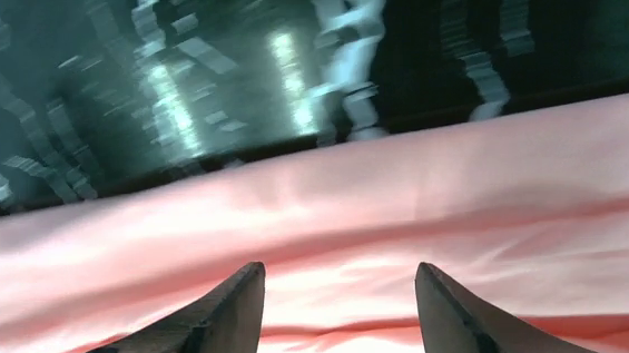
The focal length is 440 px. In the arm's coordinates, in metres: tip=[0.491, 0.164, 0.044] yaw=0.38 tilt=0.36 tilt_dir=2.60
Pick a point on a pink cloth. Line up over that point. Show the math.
Pink cloth: pixel (558, 211)
Where the gripper would land: (354, 228)
Error right in the picture ≈ 0.071 m
Error up in the picture ≈ 0.017 m
Picture right, in the arm's axes = (cos(yaw), sin(yaw)) = (cos(0.38), sin(0.38)) = (0.929, 0.371)
Picture up, in the arm's axes = (-sin(yaw), cos(yaw)) = (-0.371, 0.929)
Move = error right × picture right + error up × picture up = 0.071 × (0.929, 0.371) + 0.017 × (-0.371, 0.929) = (0.060, 0.042) m
Goal = tip + move = (0.491, 0.164) + (0.060, 0.042) = (0.551, 0.206) m
Length of the move = √(0.060² + 0.042²) = 0.073 m
Lined up to begin with (within 0.02 m)? 0.073 ≥ 0.02, so no
